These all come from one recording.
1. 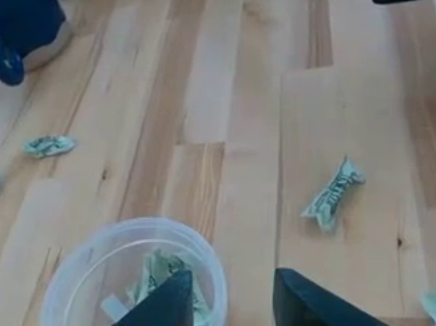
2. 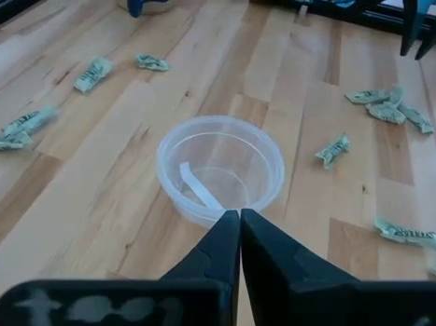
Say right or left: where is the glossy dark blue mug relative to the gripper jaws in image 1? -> left
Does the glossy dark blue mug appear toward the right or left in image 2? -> left
